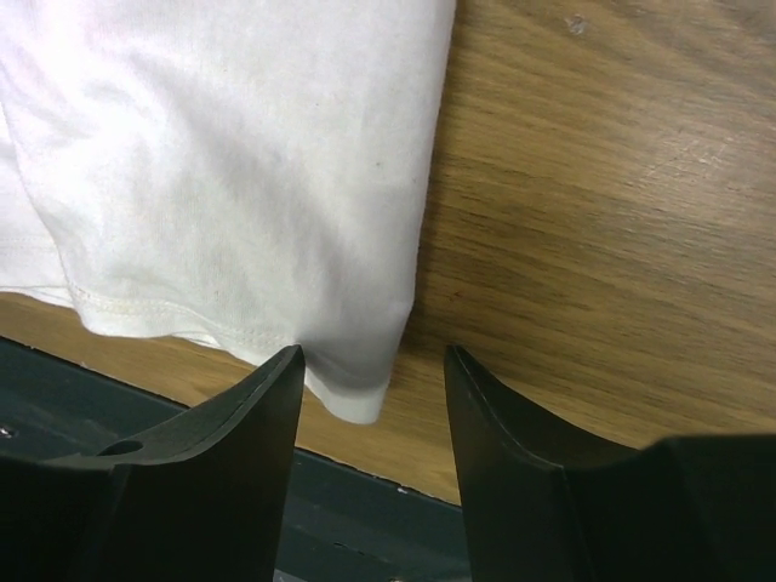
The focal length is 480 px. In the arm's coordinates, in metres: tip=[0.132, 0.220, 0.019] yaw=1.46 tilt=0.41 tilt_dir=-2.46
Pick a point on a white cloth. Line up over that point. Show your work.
White cloth: pixel (214, 163)
Going straight down, the gripper lands at: (371, 356)
Offset right in the image ≈ -0.036 m
Offset up in the image ≈ 0.061 m
Image right, in the arm's axes = (cos(yaw), sin(yaw)) = (cos(1.46), sin(1.46)) = (0.111, 0.994)
Image up, in the arm's axes = (-sin(yaw), cos(yaw)) = (-0.994, 0.111)
Move = offset right × image right + offset up × image up = -0.036 × (0.111, 0.994) + 0.061 × (-0.994, 0.111) = (-0.065, -0.029) m
Target = tip + move = (0.132, 0.220) + (-0.065, -0.029) = (0.067, 0.191) m
Distance to move = √((-0.065)² + (-0.029)²) = 0.071 m
Lined up before the move (within 0.02 m)? 0.071 ≥ 0.02, so no
